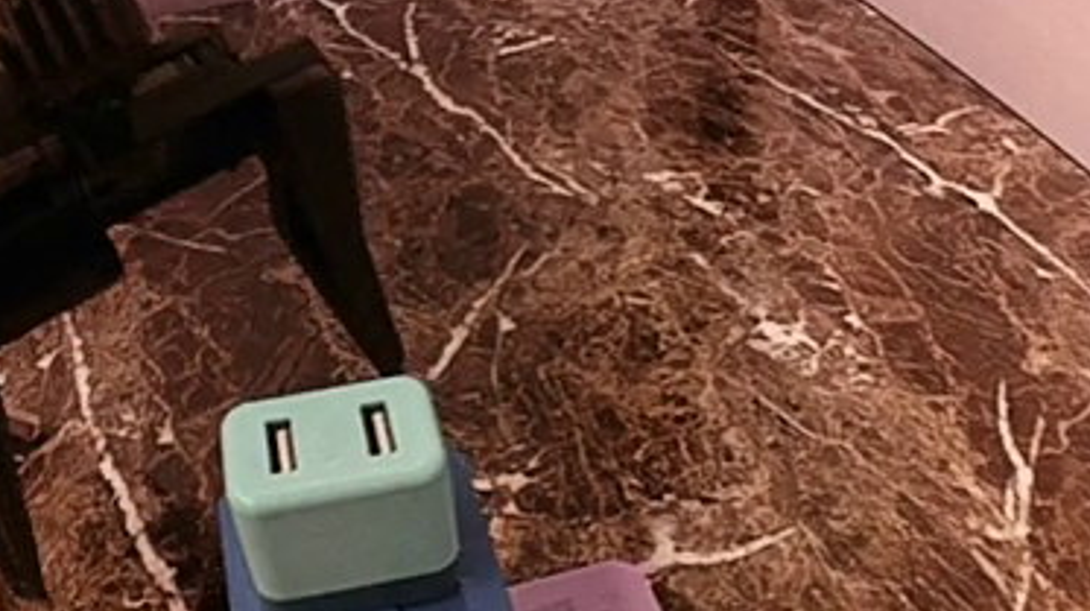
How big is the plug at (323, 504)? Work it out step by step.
Actual span: about 4.0 cm
Endpoints: (231, 521), (450, 482)
Span in the image = sqrt((450 - 231)^2 + (521 - 482)^2) = 222 px
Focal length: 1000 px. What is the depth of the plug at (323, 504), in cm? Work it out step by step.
Depth = focal length * actual span / span in the image = 1000 * 4.0 / 222 = 18.0 cm
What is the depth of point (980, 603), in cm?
29.4
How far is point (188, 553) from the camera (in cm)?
31.0
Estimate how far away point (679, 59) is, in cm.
57.7
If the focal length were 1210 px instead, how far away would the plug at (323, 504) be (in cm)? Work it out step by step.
Depth = focal length * actual span / span in the image = 1210 * 4.0 / 222 = 21.8 cm
